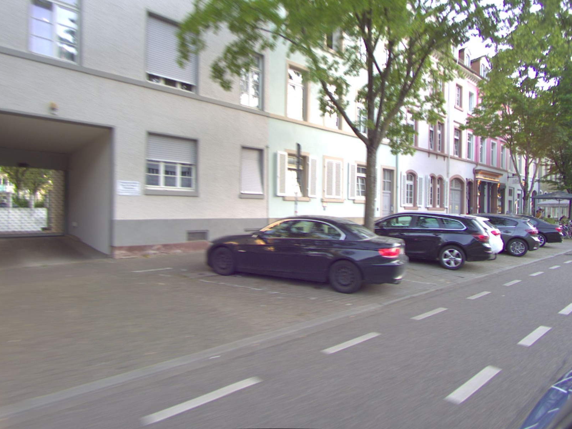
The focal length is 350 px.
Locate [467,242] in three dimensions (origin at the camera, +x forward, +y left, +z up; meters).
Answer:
(9.74, -4.90, -0.74)

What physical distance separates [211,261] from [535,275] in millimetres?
7920

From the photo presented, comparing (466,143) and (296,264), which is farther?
(466,143)

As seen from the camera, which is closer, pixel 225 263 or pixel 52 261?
pixel 225 263

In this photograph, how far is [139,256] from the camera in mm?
9615

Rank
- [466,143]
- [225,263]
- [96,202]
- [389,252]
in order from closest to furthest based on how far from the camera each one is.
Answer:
[389,252] → [225,263] → [96,202] → [466,143]

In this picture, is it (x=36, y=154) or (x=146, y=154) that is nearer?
(x=146, y=154)

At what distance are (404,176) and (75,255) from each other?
15.5 m

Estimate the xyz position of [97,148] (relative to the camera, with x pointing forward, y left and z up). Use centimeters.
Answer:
(1093, 590, 199)

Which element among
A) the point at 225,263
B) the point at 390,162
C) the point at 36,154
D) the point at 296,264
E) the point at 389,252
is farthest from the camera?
the point at 390,162

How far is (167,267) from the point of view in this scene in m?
8.35

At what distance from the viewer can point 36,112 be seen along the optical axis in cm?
815

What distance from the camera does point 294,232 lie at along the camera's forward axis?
8.78 m

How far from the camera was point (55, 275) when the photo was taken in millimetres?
7254

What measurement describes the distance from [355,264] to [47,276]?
6.21 metres

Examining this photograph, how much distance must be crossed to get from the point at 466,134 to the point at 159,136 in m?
21.6

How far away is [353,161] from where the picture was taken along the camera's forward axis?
1602 cm

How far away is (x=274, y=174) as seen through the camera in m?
13.1

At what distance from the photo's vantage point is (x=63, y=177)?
1438 cm

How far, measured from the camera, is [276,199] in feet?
43.2

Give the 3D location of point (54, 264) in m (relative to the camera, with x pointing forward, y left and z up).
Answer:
(8.23, 5.44, -1.14)

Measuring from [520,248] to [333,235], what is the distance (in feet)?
29.5

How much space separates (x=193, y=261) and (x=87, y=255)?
2961 millimetres
